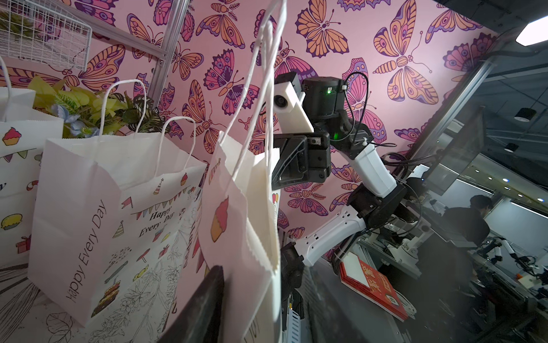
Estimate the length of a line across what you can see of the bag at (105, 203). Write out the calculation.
Physical span ≈ 31.6 cm
Opposite edges: (50, 139), (156, 263)
Span in pixels = √((156 − 50)² + (263 − 139)²) = 163 px
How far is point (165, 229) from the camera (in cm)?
41.3
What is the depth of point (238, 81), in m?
0.740
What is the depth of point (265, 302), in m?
0.069
